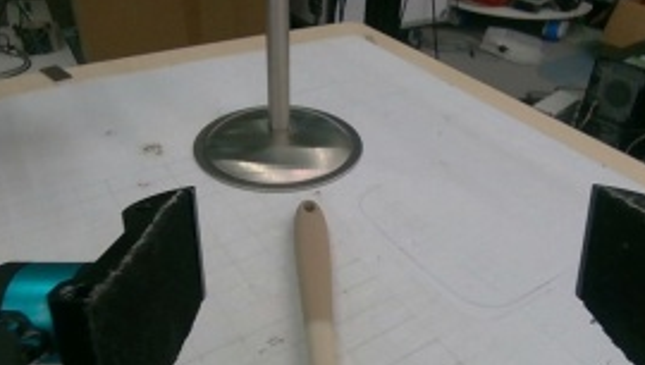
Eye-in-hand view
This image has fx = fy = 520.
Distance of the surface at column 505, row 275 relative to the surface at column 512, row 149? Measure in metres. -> 0.177 metres
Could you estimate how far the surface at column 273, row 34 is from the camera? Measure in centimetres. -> 40.8 centimetres
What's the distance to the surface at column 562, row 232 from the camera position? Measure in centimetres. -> 37.8 centimetres
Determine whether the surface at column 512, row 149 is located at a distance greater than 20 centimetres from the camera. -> Yep
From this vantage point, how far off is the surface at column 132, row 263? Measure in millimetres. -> 72 millimetres
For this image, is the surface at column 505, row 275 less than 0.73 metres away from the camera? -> Yep
